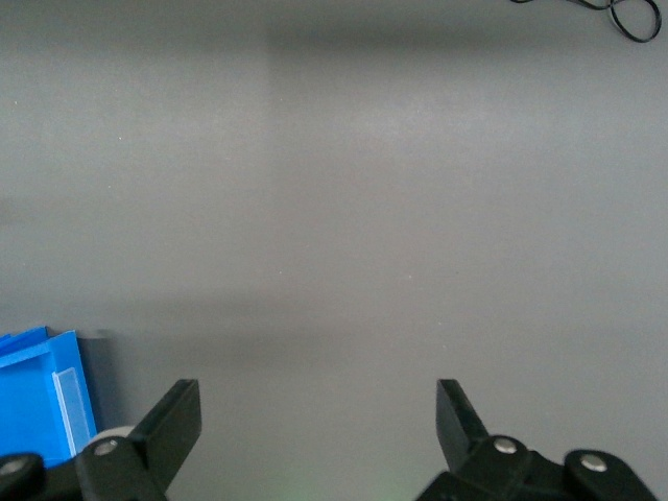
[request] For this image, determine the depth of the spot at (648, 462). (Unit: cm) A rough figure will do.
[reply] 64 cm
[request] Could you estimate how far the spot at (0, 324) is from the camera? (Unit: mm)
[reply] 614 mm
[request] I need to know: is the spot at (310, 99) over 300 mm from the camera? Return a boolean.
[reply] True
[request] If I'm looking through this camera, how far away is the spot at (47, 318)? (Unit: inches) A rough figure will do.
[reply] 24 in
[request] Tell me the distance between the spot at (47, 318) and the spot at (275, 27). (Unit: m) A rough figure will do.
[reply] 0.55 m
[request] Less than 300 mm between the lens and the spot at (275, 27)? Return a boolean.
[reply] False
